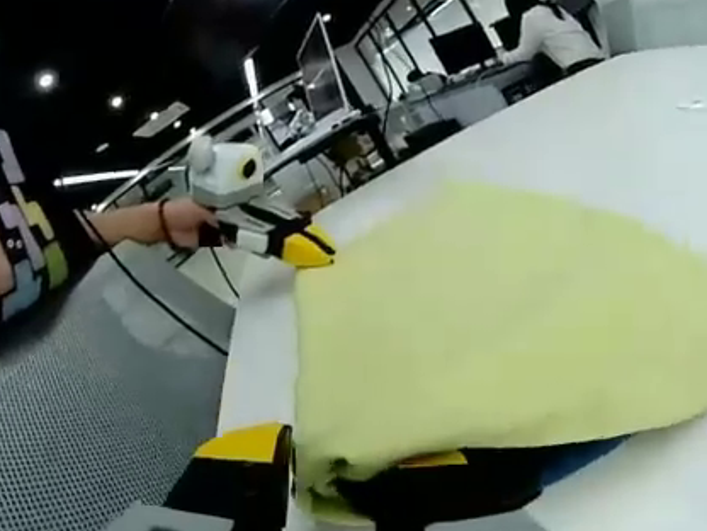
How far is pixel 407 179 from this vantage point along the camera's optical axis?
0.560 meters

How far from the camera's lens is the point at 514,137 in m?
0.477

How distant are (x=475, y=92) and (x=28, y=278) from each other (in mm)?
2339

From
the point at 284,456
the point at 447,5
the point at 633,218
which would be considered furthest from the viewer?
the point at 447,5

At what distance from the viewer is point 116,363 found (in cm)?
22.8

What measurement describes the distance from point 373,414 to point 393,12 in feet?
19.141

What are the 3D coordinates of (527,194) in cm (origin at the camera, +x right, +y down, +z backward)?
(15.3, -6.1, -28.5)

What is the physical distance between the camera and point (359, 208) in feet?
1.776

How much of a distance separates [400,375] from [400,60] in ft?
19.670

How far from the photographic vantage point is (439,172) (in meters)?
0.498

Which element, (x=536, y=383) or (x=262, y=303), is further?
(x=262, y=303)

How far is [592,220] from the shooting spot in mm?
205

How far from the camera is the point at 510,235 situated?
9.66 inches

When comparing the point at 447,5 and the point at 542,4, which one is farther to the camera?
the point at 447,5

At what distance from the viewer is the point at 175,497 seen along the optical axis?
6.1cm

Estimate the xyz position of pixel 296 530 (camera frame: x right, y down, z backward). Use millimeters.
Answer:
(-22, 113, -121)

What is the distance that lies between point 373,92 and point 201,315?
240.96 inches

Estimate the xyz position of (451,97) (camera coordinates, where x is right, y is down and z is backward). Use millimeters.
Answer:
(698, -1159, -2250)

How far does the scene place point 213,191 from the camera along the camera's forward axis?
353mm

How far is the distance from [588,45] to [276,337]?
2206 millimetres

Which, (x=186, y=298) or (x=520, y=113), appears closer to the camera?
(x=186, y=298)

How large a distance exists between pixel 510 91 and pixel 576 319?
2.156 m

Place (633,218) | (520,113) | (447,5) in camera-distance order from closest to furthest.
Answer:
(633,218), (520,113), (447,5)
